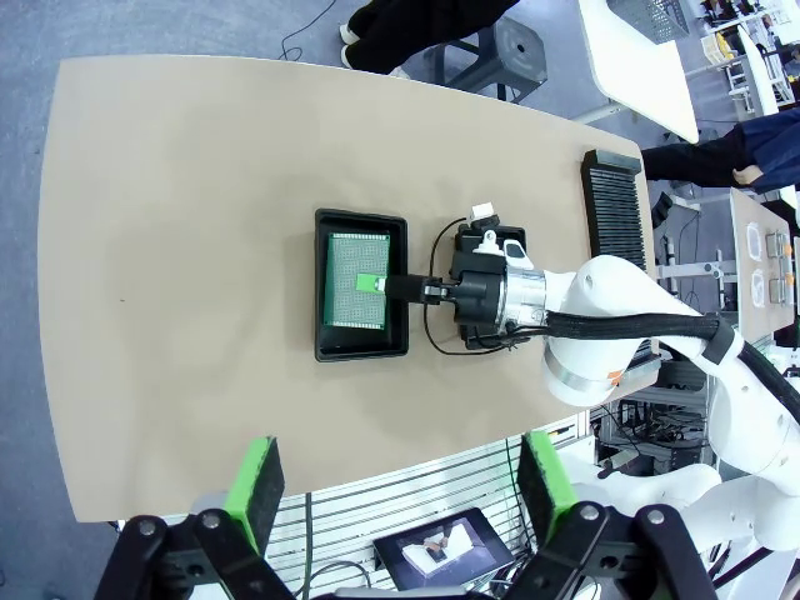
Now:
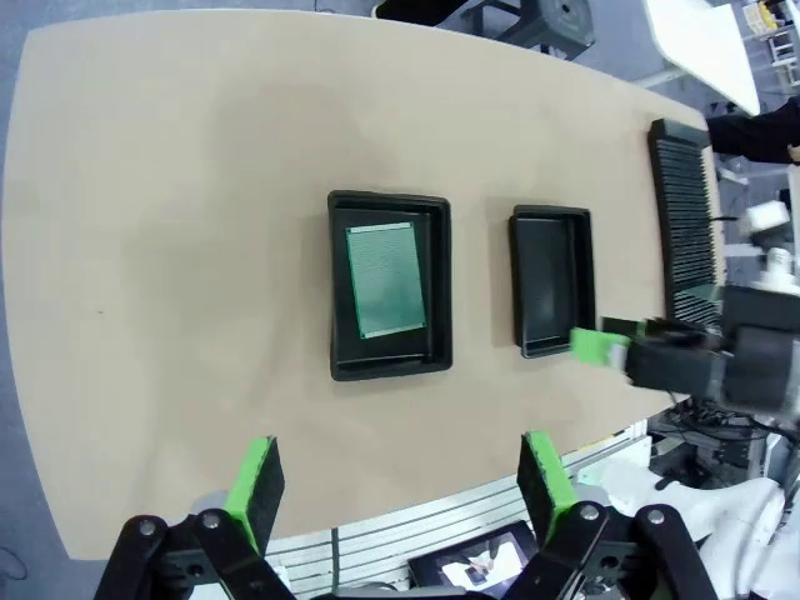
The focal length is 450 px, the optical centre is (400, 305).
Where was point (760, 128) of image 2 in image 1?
[708, 155]
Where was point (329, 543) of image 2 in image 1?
[303, 520]
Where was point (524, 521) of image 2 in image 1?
[478, 509]
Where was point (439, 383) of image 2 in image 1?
[400, 367]
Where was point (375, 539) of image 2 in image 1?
[344, 519]
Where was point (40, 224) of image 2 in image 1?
[73, 224]
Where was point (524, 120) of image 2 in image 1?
[470, 154]
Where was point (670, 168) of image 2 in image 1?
[601, 192]
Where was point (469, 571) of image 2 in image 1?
[428, 551]
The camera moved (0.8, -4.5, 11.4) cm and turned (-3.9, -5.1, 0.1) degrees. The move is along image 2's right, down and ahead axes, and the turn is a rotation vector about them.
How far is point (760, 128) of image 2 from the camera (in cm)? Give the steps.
Same point in image 1: (708, 155)
Lens distortion: too large to triangulate
Depth by eye ≈ 146.0 cm
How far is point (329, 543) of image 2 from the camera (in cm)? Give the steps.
Same point in image 1: (303, 520)
Lens distortion: too large to triangulate
Depth by eye ≈ 62.1 cm
